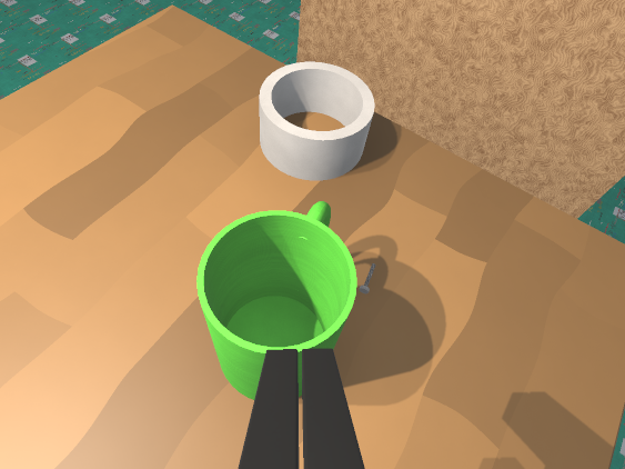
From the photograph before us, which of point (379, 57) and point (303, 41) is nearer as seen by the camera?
point (379, 57)

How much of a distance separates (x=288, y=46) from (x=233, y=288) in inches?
73.59

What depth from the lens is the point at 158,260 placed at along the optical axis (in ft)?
1.012

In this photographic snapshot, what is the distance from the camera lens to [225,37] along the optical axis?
0.459 metres

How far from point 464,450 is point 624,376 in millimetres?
133

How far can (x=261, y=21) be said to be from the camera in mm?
1987

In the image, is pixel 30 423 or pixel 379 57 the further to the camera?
pixel 379 57

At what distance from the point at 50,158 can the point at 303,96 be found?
0.731 ft

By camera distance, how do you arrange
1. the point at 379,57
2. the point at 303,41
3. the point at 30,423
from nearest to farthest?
1. the point at 30,423
2. the point at 379,57
3. the point at 303,41

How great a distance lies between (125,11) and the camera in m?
1.930

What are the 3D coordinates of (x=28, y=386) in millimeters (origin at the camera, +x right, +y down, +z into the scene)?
(-173, 92, 255)

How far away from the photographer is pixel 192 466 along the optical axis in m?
0.241

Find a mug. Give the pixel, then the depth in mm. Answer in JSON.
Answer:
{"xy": [274, 289], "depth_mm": 289}

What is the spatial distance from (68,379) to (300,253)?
0.164m

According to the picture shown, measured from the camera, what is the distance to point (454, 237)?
34.5 cm

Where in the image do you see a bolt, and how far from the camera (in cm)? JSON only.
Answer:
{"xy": [365, 287], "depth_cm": 30.5}

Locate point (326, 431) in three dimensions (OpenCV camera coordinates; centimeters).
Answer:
(0.2, 3.4, 7.2)

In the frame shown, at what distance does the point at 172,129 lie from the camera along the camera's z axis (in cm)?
37.9

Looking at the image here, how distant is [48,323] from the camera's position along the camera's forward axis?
0.906 ft
